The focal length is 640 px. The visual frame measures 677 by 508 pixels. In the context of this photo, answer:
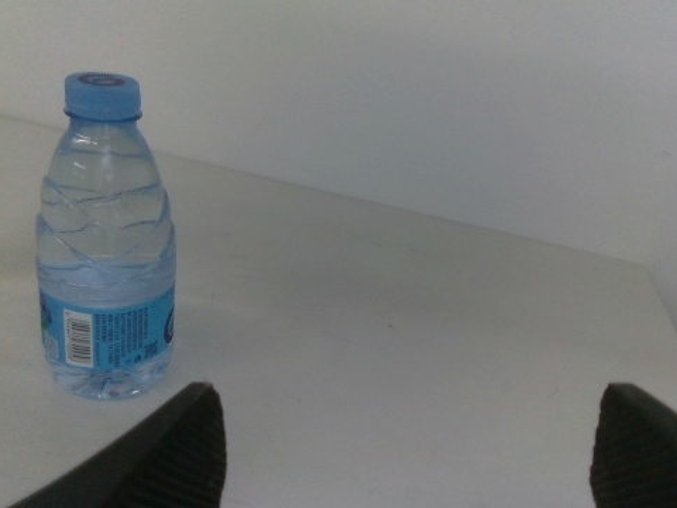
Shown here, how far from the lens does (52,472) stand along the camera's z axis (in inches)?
12.16

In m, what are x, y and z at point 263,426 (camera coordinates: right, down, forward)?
(-0.041, 0.095, 0.354)

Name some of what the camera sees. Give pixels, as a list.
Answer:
- water bottle (103,254)

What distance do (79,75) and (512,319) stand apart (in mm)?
347

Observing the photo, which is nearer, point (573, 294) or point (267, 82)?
point (573, 294)

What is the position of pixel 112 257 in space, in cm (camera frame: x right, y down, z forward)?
(-10.9, 0.2, 31.7)

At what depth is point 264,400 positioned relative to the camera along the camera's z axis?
37.2cm

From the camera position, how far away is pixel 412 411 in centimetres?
38.3

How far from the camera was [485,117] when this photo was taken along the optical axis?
601mm

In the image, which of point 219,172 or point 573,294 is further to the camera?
point 219,172

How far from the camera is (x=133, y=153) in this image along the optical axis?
1.012 ft

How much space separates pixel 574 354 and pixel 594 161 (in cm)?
22.4

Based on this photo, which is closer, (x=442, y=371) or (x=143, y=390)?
(x=143, y=390)

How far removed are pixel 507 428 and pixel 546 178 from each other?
0.311 metres

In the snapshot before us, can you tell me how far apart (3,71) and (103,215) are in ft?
1.533

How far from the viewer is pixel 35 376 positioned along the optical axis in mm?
363

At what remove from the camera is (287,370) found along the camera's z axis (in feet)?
1.308

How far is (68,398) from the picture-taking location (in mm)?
352
